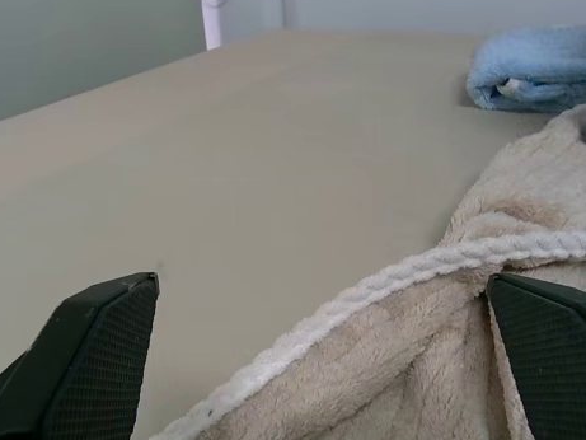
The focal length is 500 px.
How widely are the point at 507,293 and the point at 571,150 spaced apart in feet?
0.784

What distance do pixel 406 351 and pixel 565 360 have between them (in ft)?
0.285

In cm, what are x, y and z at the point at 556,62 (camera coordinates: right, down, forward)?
(20.5, -12.2, 40.6)

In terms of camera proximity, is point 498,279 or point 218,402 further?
point 218,402

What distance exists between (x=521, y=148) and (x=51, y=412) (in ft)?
0.997

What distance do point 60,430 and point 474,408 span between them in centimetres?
13.3

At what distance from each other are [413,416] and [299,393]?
0.038 metres

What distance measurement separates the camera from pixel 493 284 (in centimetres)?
10.6

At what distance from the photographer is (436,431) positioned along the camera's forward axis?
6.00 inches

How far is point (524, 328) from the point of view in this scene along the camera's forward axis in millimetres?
92

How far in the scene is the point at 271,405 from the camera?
0.151 m

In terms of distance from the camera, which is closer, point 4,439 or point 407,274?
point 4,439

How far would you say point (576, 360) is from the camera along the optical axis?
0.075 metres

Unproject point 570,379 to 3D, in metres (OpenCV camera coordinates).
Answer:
(0.042, 0.024, 0.076)

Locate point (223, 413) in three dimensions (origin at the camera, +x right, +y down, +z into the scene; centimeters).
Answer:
(-2.1, 5.9, 14.9)

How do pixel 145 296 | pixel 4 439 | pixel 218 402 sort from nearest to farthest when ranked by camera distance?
pixel 4 439 → pixel 145 296 → pixel 218 402

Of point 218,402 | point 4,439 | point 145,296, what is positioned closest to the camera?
point 4,439

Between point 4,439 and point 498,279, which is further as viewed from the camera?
point 498,279

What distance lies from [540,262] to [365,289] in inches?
2.99

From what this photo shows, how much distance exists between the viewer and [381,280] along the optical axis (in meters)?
0.167

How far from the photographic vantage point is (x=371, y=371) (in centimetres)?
15.7

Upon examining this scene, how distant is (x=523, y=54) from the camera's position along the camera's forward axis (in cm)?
42.4

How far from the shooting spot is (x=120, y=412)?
0.257 feet
